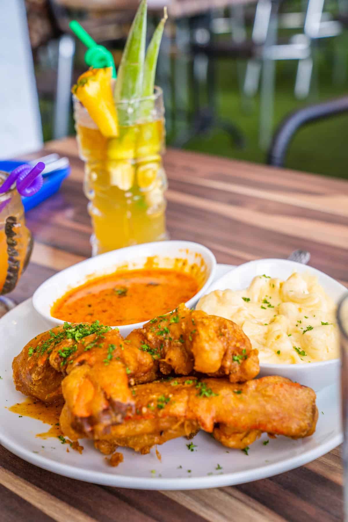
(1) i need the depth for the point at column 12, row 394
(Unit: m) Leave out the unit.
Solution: 0.613
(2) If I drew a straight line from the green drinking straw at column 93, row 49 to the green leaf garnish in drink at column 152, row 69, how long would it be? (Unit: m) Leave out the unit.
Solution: 0.055
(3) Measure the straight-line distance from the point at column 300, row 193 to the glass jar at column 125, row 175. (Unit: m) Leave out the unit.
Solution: 0.268
